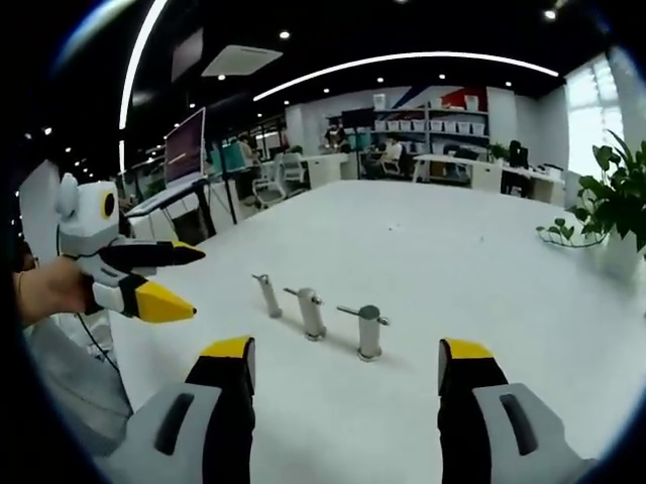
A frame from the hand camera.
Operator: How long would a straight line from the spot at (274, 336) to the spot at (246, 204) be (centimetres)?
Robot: The distance is about 242.6 centimetres.
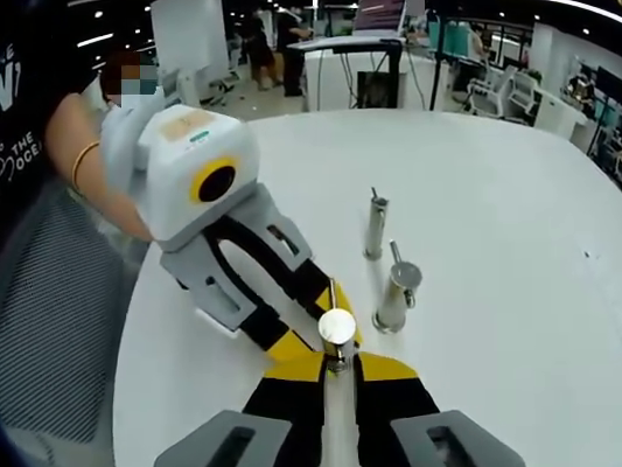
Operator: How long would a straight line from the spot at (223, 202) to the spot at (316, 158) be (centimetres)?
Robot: The distance is about 25.2 centimetres.
